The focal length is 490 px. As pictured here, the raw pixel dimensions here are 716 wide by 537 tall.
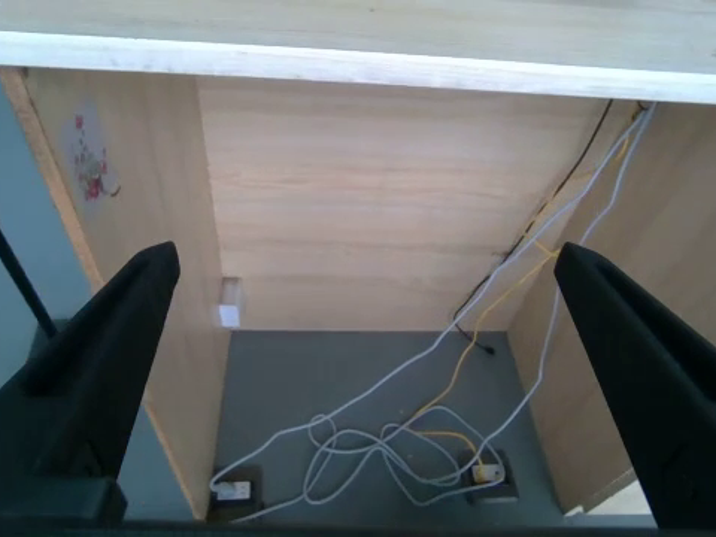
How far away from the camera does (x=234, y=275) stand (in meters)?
1.166

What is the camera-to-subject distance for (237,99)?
2.782ft

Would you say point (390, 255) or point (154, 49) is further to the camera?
point (390, 255)

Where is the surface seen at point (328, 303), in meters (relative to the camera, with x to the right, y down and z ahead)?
(-0.074, 0.092, 1.277)

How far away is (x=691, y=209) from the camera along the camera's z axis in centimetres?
82.1

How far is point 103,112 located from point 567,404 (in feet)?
3.575

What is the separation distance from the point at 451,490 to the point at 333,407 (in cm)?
32.4

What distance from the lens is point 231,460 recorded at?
1.116 m

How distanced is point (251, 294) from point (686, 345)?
117.2 cm

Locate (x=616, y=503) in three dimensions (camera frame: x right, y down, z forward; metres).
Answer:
(0.518, 0.472, 1.026)

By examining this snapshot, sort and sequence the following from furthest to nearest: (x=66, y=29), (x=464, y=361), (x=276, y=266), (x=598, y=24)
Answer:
(x=464, y=361) → (x=276, y=266) → (x=598, y=24) → (x=66, y=29)

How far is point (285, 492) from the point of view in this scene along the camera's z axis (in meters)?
1.091

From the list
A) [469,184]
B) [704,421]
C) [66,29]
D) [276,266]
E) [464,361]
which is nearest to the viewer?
[704,421]

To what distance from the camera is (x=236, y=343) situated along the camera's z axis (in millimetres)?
1299

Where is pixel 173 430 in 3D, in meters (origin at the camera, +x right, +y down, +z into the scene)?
(-0.268, 0.237, 0.717)

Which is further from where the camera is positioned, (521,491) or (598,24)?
(521,491)

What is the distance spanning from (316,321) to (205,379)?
0.419 meters

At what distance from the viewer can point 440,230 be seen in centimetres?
111.9

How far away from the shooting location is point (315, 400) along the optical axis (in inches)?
48.41

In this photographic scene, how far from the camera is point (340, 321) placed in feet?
4.392

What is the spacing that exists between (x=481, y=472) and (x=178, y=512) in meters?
0.673

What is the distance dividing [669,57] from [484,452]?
3.511 feet

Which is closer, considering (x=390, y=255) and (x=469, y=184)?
(x=469, y=184)
